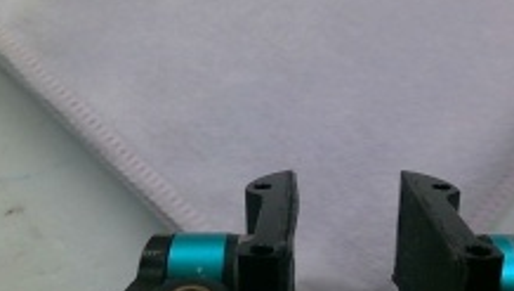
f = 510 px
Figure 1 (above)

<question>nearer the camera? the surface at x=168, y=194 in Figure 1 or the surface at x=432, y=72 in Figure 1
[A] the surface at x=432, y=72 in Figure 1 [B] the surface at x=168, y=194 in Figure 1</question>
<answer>[B] the surface at x=168, y=194 in Figure 1</answer>
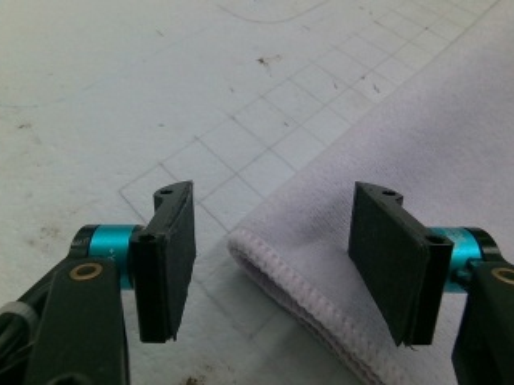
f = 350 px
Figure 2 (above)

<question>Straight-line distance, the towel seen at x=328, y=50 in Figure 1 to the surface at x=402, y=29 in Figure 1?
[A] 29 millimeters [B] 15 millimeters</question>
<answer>[A] 29 millimeters</answer>
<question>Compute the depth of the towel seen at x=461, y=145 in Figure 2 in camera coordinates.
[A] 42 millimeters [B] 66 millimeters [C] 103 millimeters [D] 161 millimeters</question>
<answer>[D] 161 millimeters</answer>
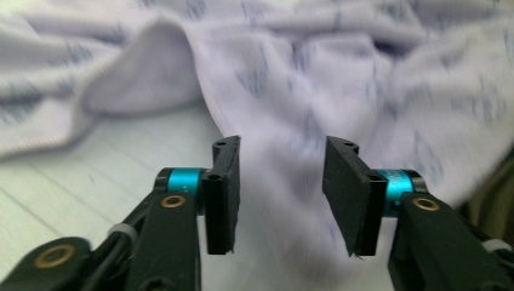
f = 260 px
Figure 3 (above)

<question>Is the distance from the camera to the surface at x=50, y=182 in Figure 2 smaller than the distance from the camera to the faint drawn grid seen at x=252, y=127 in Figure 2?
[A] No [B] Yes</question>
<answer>[B] Yes</answer>
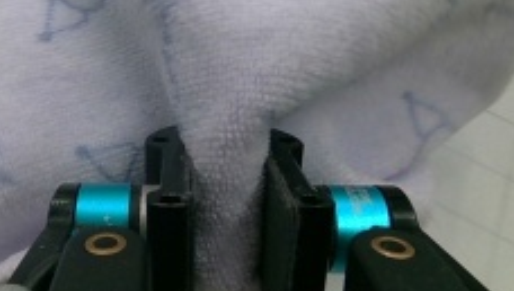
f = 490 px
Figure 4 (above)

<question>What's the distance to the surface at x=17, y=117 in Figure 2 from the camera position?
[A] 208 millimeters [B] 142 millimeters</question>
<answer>[B] 142 millimeters</answer>
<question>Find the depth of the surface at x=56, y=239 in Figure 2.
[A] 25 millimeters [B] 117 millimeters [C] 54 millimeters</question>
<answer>[B] 117 millimeters</answer>
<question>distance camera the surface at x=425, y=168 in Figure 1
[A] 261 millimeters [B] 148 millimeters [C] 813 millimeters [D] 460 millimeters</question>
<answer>[B] 148 millimeters</answer>
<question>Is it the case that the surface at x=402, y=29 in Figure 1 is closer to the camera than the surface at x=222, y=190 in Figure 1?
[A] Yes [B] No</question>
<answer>[B] No</answer>
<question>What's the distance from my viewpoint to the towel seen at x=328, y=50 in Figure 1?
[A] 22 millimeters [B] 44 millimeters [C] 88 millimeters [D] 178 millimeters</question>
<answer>[D] 178 millimeters</answer>
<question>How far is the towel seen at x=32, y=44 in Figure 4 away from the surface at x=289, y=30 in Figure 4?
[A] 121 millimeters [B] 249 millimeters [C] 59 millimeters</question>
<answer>[C] 59 millimeters</answer>
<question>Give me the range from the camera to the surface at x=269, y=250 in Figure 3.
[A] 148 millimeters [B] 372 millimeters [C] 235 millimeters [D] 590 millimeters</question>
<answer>[A] 148 millimeters</answer>
